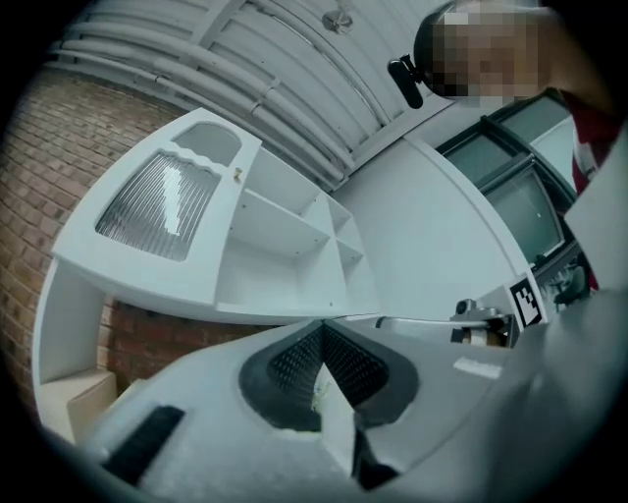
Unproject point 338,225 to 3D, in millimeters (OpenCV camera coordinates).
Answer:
(143, -166, 987)

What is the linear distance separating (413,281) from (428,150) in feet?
3.608

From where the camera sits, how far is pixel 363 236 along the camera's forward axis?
4.023ft

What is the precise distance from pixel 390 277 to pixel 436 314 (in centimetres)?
38.4

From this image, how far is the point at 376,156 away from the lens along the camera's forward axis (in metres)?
1.370

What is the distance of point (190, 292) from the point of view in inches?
7.15

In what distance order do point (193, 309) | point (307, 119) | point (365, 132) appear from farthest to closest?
1. point (365, 132)
2. point (307, 119)
3. point (193, 309)

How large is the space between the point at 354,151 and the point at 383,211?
828 mm

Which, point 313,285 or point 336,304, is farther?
point 313,285

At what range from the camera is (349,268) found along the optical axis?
83.0cm

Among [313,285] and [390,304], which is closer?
[313,285]

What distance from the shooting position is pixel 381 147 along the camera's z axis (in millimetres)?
1279

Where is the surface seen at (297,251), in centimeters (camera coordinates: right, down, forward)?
(-8.9, 0.9, 68.8)

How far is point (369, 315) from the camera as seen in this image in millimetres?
563

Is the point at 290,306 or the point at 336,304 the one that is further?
the point at 290,306

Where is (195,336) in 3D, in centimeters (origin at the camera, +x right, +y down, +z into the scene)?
(-37.6, 26.9, 34.5)

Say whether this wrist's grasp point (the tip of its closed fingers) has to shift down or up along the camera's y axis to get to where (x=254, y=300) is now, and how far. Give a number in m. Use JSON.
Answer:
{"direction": "down", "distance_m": 0.132}

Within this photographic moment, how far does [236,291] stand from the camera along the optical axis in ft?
1.557

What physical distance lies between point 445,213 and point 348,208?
861 mm

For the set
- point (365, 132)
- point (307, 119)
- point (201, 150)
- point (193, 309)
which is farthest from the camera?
point (365, 132)

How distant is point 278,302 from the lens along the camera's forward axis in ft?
1.878

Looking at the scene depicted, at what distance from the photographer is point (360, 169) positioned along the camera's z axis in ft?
4.847

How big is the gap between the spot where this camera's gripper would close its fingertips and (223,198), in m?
0.328

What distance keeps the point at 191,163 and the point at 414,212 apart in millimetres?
1237

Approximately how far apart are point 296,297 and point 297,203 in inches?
20.05

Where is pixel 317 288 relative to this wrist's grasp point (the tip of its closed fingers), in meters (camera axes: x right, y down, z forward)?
(-0.006, 0.102, 0.478)

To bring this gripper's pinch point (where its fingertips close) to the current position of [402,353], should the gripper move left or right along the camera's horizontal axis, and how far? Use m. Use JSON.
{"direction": "right", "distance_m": 0.036}
